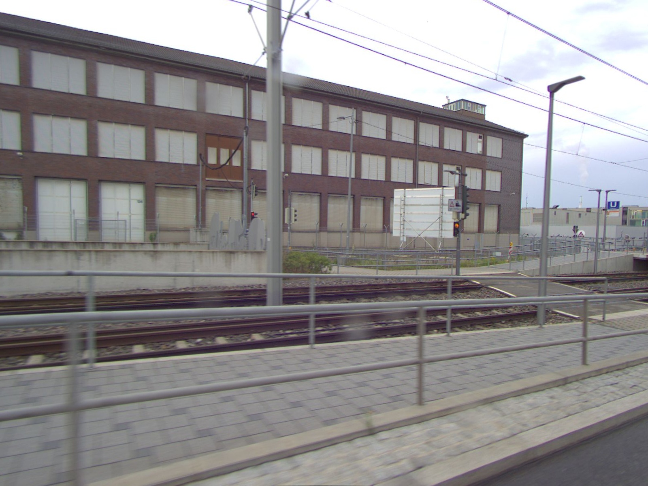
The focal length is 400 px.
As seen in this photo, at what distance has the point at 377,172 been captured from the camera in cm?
4409

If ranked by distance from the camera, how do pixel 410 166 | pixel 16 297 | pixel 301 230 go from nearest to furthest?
pixel 16 297
pixel 301 230
pixel 410 166

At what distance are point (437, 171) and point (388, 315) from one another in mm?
43014

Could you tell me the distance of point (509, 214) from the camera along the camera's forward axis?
56595 millimetres

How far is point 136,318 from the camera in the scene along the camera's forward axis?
315 inches

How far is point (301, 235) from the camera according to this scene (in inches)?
1576

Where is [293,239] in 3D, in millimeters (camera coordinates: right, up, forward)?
(-3047, 280, 39598)

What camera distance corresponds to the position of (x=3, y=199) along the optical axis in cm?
2870

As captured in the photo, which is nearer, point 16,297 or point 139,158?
point 16,297

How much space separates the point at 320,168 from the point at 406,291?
29.5 metres

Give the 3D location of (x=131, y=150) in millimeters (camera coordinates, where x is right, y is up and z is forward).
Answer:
(-15533, 7148, 32102)

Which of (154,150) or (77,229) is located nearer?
(77,229)

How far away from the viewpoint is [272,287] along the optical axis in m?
9.06

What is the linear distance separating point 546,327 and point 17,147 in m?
34.7

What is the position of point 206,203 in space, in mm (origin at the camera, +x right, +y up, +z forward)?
(-10421, 3353, 35366)

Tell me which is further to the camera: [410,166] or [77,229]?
[410,166]

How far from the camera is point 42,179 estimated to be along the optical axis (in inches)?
1170

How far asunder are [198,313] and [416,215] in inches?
769

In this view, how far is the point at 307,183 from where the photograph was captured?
130 ft

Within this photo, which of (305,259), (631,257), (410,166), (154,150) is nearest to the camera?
(305,259)

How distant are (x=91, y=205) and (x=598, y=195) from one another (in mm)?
37280

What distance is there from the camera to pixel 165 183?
3362 cm

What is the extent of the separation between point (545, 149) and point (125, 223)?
31982 mm
